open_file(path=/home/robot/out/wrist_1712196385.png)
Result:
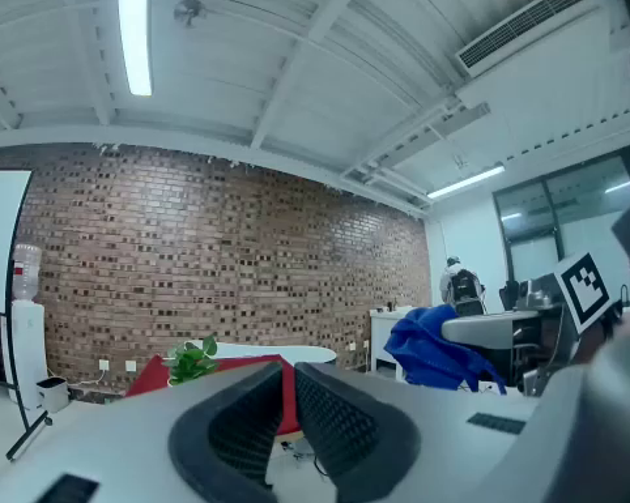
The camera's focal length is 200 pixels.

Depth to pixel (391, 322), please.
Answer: 108.3 inches
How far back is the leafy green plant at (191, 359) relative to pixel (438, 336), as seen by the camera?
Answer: 10.3 inches
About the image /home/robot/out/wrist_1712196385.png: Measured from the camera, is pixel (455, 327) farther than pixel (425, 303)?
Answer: No
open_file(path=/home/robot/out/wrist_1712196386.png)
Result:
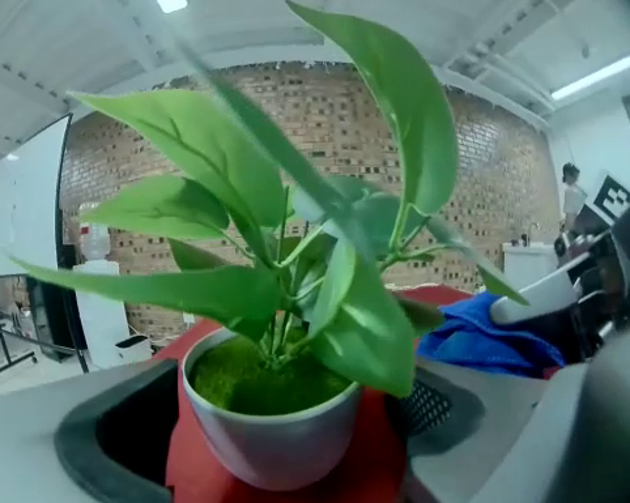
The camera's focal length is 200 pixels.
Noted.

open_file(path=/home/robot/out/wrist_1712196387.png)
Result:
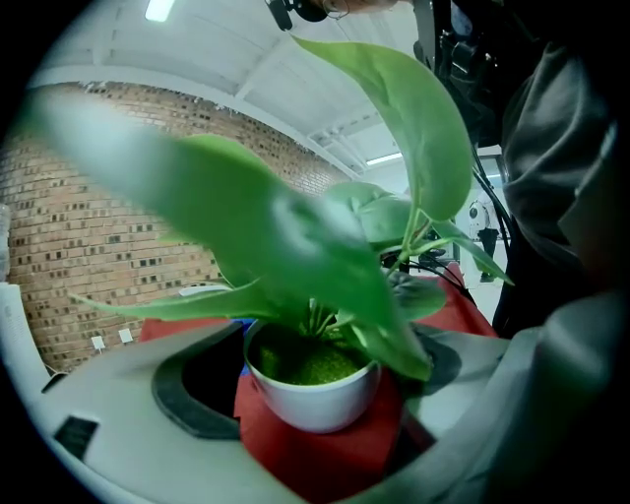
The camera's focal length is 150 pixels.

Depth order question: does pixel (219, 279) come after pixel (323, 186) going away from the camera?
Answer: No
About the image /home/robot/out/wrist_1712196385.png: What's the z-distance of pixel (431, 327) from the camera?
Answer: 8.6 inches
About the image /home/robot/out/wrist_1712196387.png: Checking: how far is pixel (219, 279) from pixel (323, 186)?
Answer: 100.7 inches
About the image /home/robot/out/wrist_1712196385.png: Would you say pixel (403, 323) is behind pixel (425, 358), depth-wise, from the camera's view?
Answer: Yes
